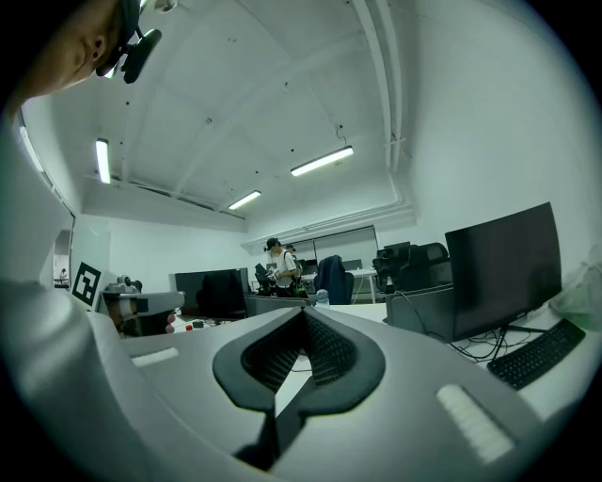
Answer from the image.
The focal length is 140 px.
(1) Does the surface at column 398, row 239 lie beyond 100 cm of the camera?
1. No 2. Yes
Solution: 2
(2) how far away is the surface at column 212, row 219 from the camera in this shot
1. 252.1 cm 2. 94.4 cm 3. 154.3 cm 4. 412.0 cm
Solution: 4
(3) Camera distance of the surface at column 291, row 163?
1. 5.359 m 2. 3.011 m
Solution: 2
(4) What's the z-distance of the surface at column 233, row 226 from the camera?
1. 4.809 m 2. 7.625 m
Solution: 1
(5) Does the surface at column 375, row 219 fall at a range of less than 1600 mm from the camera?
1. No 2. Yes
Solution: 1
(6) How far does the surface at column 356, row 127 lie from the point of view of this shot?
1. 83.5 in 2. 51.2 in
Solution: 1
